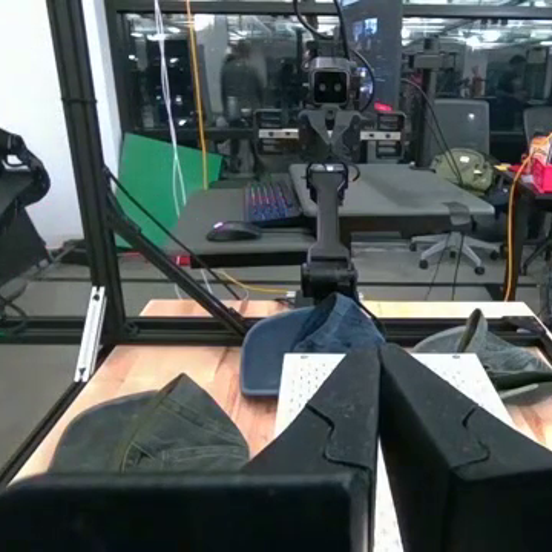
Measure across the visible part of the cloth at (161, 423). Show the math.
True span ≈ 19.2 cm
Endpoints: (71, 423), (233, 423)
Span in pixels = 233 − 71 = 162 px
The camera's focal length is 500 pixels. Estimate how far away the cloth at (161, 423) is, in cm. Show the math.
Depth = focal length × true span ÷ span in pixels = 500 × 19.2 ÷ 162 = 59.3 cm
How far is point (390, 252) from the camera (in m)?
3.720
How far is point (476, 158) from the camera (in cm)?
340.0
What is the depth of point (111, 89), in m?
3.587
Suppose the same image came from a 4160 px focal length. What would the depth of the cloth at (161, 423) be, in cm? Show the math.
Depth = focal length × true span ÷ span in pixels = 4160 × 19.2 ÷ 162 = 493.0 cm
